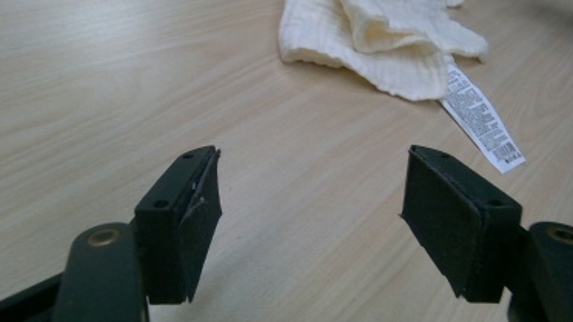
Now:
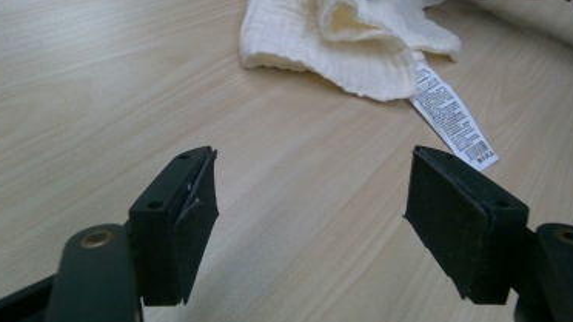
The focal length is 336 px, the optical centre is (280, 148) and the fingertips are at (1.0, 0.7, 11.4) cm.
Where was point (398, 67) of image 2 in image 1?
[429, 68]
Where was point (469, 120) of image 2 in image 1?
[497, 122]
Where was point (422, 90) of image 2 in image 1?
[452, 91]
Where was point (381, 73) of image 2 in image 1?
[412, 73]
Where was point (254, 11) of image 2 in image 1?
[293, 7]
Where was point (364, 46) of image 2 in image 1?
[397, 48]
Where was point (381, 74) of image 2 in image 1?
[412, 75]
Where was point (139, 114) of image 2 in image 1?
[185, 105]
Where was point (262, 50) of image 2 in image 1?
[303, 45]
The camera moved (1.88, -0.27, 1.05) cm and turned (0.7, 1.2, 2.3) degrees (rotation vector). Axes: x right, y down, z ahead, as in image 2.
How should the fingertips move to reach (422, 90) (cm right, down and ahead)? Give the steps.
Match in image 1: (452, 91)
Lens distortion: small
With the camera's turn undone = (452, 91) rotated by (-0.7, -1.2, -2.3) degrees = (441, 89)
Disparity in x = 441 - 422 = 19 px
Pixels from centre = 441 - 280 = 161 px
Depth = (focal length · move right - pixels from centre · move ahead) / disparity = (336 · 1.88 - 161 · 1.05) / 19 = (631.68 - 169.05) / 19 = 462.63 / 19 = 24.3 cm
Right of the camera = (x - centre x) · depth / focal length = (422 - 280) · 24.3 / 336 = 10.3 cm
Down from the camera = (y - centre y) · depth / focal length = (90 - 148) · 24.3 / 336 = -4.2 cm
Offset = (right, down, depth) - fingertips = (10.3, -4.2, 24.3) - (1.0, 0.7, 11.4) = (9.3, -4.9, 12.9) cm
Between the fingers? no
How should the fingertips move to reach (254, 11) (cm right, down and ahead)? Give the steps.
Match in image 1: (293, 7)
Lens distortion: small
With the camera's turn undone = (293, 7) rotated by (-0.7, -1.2, -2.3) degrees = (280, 12)
Disparity in x = 280 - 254 = 26 px
Pixels from centre = 280 - 280 = 0 px
Depth = (focal length · move right - pixels from centre · move ahead) / disparity = (336 · 1.88 - 0 · 1.05) / 26 = (631.68 - 0) / 26 = 631.68 / 26 = 24.3 cm
Right of the camera = (x - centre x) · depth / focal length = (254 - 280) · 24.3 / 336 = -1.9 cm
Down from the camera = (y - centre y) · depth / focal length = (11 - 148) · 24.3 / 336 = -9.9 cm
Offset = (right, down, depth) - fingertips = (-1.9, -9.9, 24.3) - (1.0, 0.7, 11.4) = (-2.9, -10.6, 12.9) cm
Between the fingers? no
